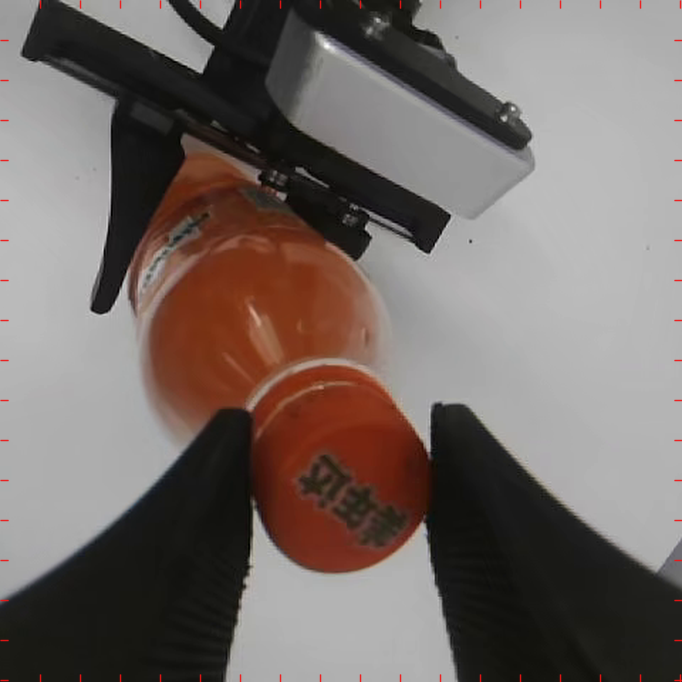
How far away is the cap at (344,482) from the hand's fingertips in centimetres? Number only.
1.1

